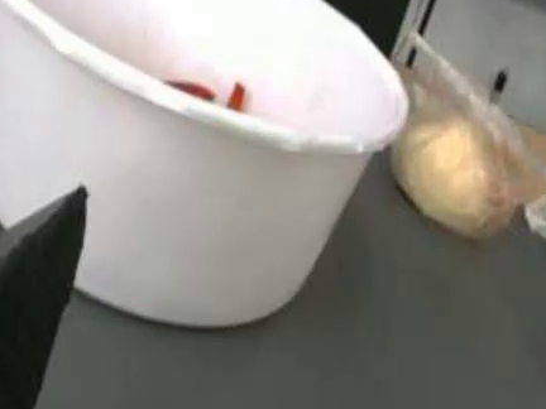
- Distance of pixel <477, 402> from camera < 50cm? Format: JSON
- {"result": true}
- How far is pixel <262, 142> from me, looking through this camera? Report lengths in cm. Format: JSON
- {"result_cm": 22}
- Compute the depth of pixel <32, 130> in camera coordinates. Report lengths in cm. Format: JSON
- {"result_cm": 23}
